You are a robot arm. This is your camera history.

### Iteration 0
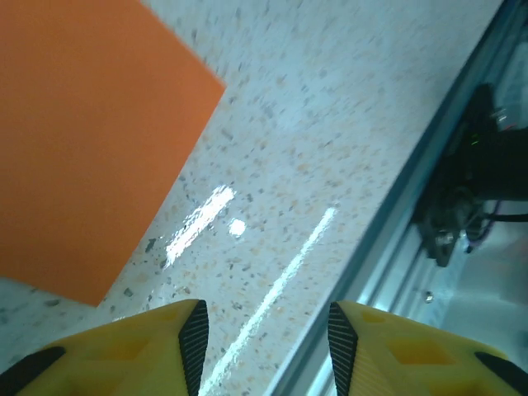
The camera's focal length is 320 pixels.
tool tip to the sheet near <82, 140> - 79 mm

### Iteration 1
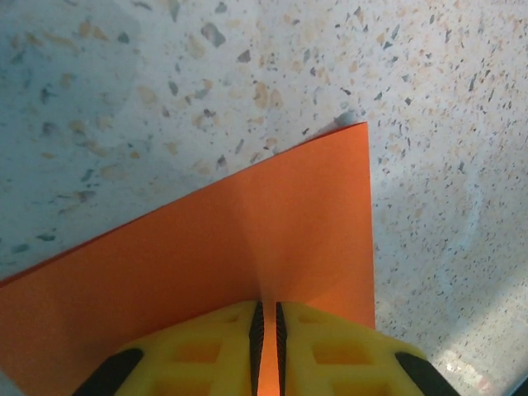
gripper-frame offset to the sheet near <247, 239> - left by 5 mm, up by 27 mm, back by 0 mm

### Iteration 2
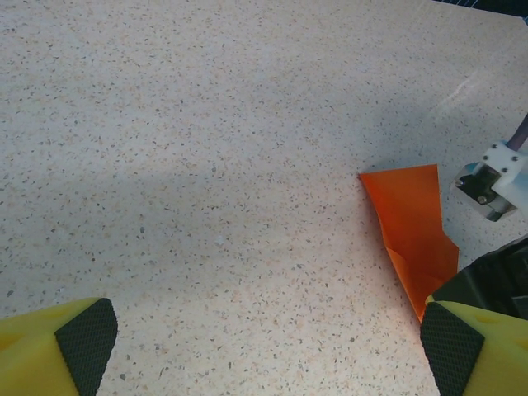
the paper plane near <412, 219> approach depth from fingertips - 214 mm
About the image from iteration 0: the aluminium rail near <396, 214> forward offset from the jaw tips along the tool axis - 138 mm
